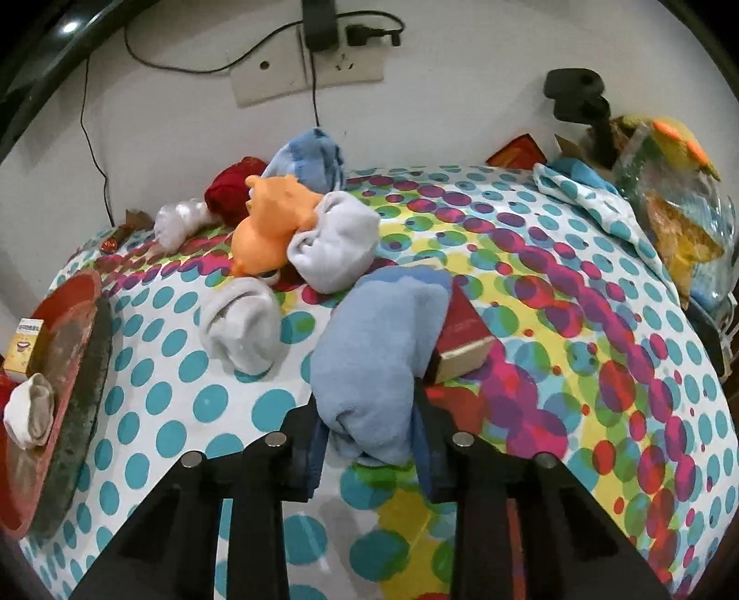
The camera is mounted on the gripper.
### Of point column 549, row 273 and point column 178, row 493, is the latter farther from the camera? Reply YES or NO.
NO

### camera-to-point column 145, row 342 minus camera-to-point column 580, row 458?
7.6 centimetres

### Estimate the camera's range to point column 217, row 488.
6.4 centimetres

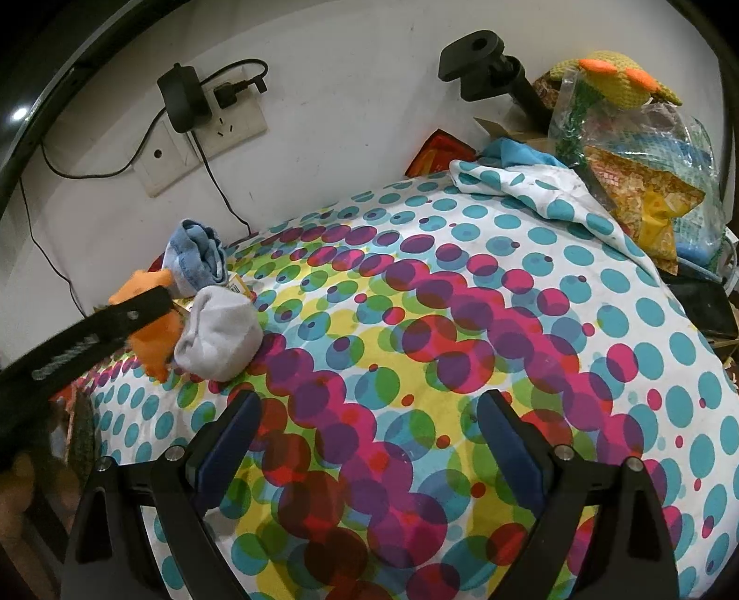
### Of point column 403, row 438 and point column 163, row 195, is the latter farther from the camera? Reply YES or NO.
YES

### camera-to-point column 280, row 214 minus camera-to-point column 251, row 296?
9.5 centimetres

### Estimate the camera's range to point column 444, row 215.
24.8 centimetres

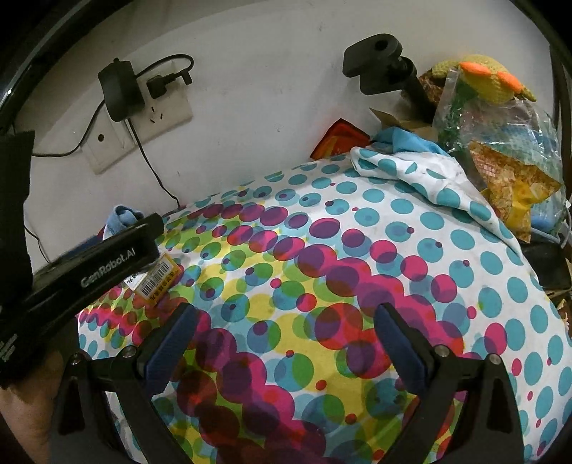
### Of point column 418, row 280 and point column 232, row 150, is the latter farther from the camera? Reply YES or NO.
YES

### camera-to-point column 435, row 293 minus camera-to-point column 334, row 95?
-12.1 centimetres

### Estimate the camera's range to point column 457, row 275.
12.7 centimetres

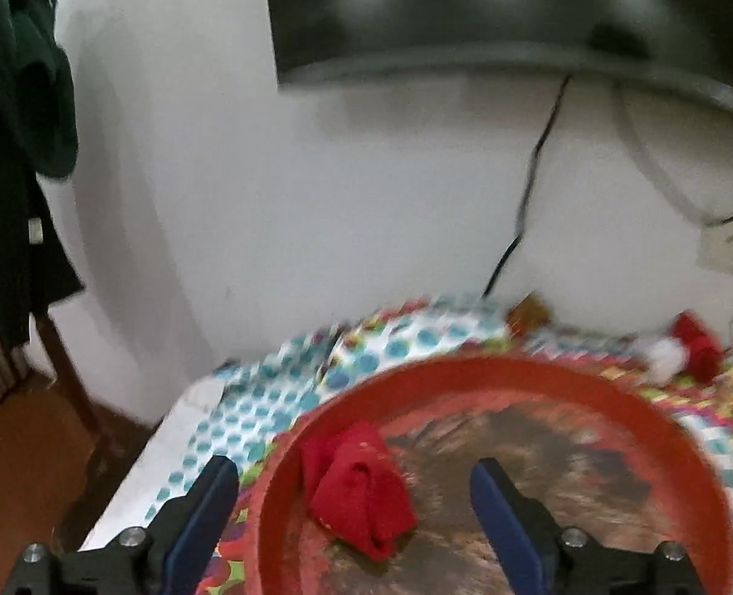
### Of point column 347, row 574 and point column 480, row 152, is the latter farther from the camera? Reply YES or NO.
YES

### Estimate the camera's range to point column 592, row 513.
19.4 centimetres

